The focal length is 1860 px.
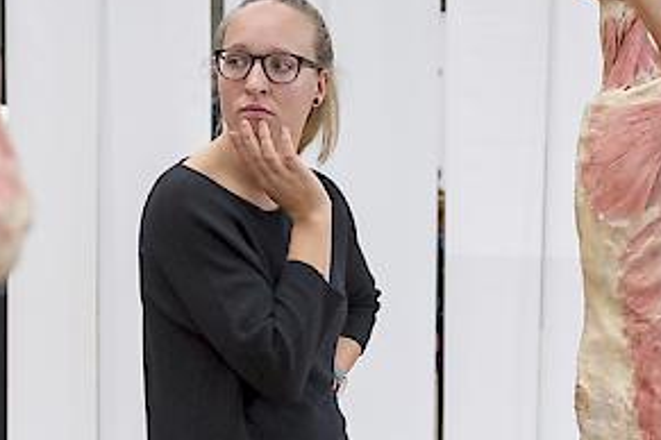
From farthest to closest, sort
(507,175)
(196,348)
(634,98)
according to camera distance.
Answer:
(507,175), (634,98), (196,348)

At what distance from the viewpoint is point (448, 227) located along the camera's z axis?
20.6 ft

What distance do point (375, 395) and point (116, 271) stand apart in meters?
0.99

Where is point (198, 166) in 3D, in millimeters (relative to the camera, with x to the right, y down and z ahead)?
(-170, -69, 2406)

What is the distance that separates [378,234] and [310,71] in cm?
384

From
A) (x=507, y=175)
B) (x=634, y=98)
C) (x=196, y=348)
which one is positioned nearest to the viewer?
(x=196, y=348)

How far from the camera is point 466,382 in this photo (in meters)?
6.28

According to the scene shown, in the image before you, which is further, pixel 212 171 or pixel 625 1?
pixel 625 1

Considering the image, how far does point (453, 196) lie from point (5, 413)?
192 centimetres

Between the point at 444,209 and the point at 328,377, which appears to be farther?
the point at 444,209

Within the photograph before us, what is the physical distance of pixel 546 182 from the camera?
6155 mm

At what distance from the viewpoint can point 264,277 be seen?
2.36m

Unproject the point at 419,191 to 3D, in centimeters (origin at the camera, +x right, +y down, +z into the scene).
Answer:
(29, -9, 624)

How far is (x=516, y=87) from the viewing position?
6170 mm

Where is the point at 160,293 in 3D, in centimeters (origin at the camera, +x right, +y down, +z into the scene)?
(-22, 10, 240)

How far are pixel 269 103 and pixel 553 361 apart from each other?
387 cm

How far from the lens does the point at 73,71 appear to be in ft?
21.2

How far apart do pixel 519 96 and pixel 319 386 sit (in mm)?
3805

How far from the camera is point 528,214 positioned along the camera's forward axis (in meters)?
6.18

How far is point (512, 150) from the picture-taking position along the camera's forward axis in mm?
6189

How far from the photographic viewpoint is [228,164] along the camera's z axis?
2.41m

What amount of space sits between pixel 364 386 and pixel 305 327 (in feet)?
13.4
